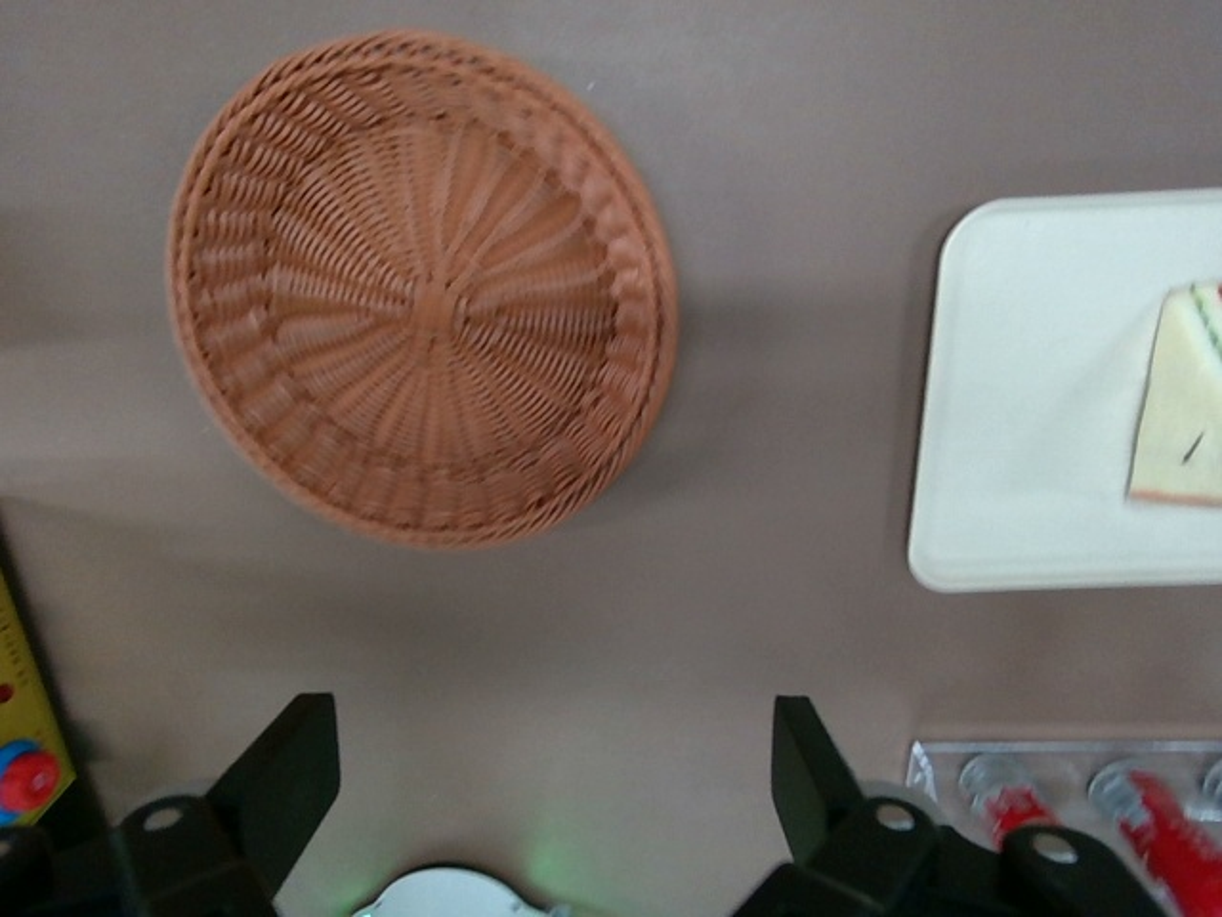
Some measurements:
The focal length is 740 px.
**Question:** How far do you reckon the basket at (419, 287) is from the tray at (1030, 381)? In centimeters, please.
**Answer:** 39.8cm

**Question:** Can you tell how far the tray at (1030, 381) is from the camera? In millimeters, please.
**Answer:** Around 483mm.

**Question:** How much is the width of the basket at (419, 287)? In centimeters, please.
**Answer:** It's about 28.8cm across.

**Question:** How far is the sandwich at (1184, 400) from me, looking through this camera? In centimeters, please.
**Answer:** Approximately 47.4cm.

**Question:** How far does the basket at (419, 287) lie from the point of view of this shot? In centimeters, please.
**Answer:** Maybe 45.7cm.

